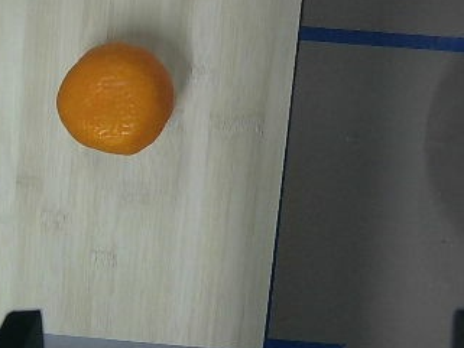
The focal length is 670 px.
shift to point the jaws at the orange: Left 5.8 centimetres and up 2.8 centimetres
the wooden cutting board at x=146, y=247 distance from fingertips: 33.3 centimetres
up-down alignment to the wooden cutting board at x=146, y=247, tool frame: Down 9.4 centimetres
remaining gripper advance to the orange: 24.3 centimetres
